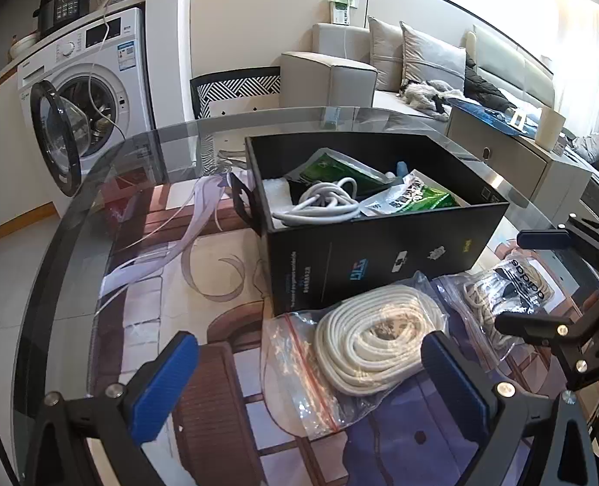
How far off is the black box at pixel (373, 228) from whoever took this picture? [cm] 13.0 centimeters
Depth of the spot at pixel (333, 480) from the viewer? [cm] 9.3 centimeters
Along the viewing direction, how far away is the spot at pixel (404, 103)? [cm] 105.4 centimeters
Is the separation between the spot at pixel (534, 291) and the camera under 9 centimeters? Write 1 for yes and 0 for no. 0
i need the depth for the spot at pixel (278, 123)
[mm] 495 millimeters
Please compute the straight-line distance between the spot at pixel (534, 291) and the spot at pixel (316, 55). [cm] 132.0 centimeters
